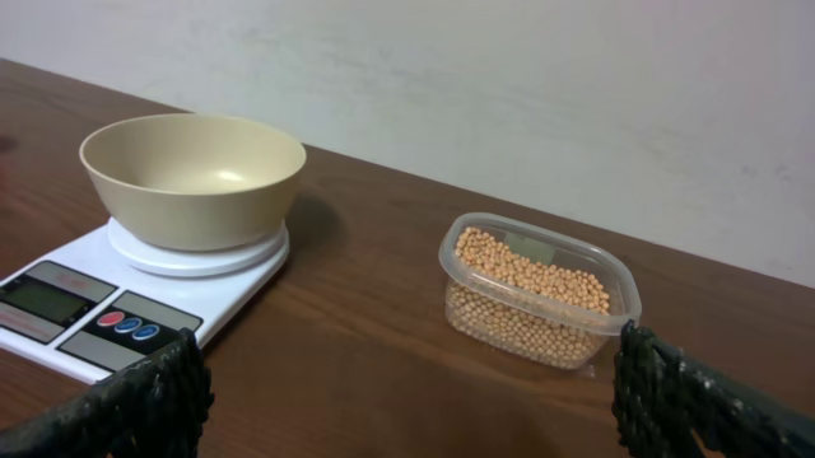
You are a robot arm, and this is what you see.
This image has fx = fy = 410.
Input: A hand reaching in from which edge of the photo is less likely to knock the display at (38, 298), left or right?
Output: right
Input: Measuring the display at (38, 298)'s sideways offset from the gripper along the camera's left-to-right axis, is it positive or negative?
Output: negative
